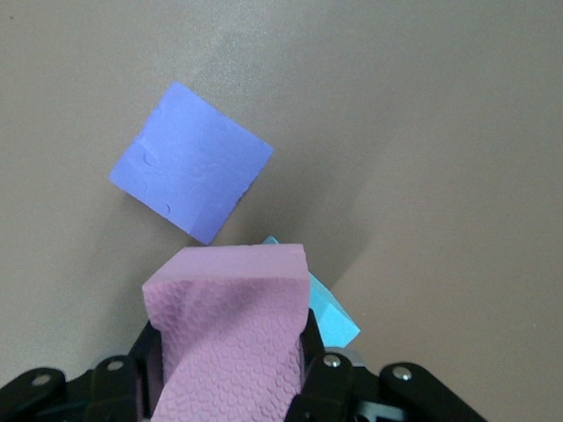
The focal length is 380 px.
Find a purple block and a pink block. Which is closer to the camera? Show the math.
Purple block: at (191, 163), depth ≈ 18.6 cm
Pink block: at (229, 306), depth ≈ 13.6 cm
Depths: 13.6 < 18.6
Closer to the camera: pink block
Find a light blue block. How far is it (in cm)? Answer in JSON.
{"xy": [338, 328], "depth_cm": 20.4}
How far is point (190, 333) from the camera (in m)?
0.136
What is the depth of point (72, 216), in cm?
23.8
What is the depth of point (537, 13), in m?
0.258
